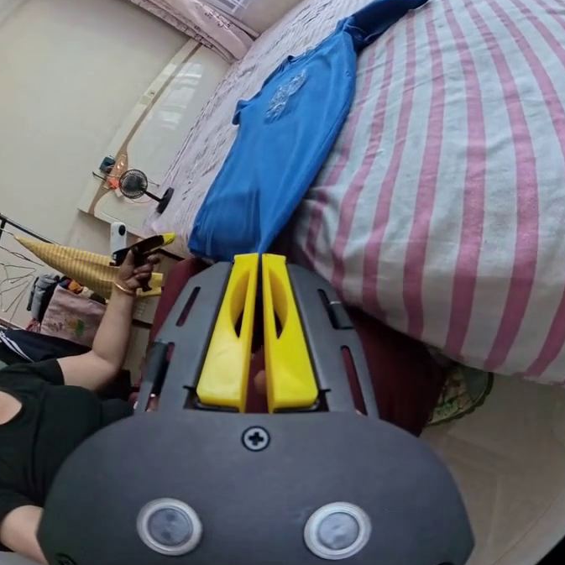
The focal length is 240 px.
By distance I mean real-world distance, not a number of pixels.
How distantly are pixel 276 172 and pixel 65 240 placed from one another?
8.691 feet

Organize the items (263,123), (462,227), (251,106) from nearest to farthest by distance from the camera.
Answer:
(462,227) < (263,123) < (251,106)

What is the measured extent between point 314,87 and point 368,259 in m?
0.458

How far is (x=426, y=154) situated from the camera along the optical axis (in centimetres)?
20.3

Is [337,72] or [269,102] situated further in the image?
[269,102]

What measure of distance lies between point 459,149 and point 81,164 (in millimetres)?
2924

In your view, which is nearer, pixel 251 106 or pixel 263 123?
pixel 263 123

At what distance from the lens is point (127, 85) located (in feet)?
5.460

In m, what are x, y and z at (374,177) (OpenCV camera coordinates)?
(0.108, -0.116, 0.242)

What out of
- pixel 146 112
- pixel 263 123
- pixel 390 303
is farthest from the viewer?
pixel 146 112

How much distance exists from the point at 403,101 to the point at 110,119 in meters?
2.894

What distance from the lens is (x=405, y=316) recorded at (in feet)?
0.706

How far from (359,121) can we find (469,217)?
0.766 feet

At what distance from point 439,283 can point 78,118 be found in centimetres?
314.8

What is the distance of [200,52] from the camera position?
6.266 feet

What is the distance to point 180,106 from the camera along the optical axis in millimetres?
2017

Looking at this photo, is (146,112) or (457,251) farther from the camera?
(146,112)

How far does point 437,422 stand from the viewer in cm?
62.2

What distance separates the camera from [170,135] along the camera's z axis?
2051 millimetres

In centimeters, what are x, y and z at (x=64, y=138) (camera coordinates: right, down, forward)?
(-228.3, -146.4, 148.6)

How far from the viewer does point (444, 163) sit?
18.4 centimetres

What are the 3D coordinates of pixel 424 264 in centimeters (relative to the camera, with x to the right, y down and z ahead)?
(12.3, -1.3, 18.5)

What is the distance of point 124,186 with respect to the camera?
1.507 meters
